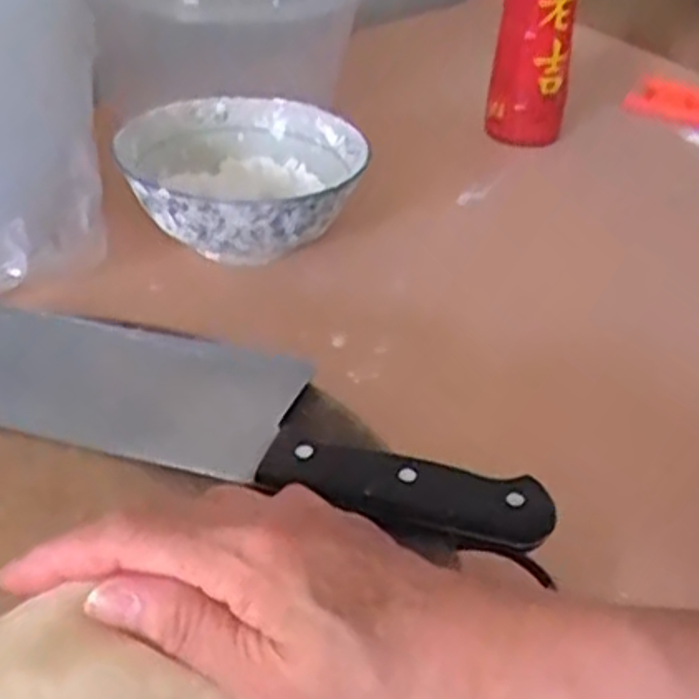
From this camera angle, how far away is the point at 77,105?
0.573 meters

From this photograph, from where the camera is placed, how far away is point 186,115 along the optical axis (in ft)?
2.094

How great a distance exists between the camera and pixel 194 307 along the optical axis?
1.826 ft

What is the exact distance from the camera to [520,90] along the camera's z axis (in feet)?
2.502

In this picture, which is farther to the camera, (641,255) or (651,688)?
(641,255)

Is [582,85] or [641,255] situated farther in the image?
[641,255]

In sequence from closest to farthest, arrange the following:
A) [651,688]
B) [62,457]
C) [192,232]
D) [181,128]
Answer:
[651,688] → [62,457] → [192,232] → [181,128]

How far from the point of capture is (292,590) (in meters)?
0.264

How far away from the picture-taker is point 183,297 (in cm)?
56.0

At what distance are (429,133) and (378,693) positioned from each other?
2.207ft

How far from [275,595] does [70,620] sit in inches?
2.12

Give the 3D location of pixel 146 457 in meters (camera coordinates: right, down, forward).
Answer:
(-0.080, 0.043, 0.394)

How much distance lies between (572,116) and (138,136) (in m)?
0.503

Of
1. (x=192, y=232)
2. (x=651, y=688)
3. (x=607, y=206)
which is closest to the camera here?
(x=651, y=688)

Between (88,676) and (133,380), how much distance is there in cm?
19.3

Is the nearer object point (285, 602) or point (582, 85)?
point (285, 602)

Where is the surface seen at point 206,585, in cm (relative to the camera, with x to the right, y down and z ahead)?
(-3.9, 6.5, 27.2)

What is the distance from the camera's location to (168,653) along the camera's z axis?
26.9 centimetres

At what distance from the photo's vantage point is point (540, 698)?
25.6 cm

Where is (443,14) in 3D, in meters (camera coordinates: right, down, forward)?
(0.105, -0.375, 1.080)

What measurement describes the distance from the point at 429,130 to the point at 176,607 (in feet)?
2.177

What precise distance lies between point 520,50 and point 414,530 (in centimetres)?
49.4

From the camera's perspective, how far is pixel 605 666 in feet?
0.827
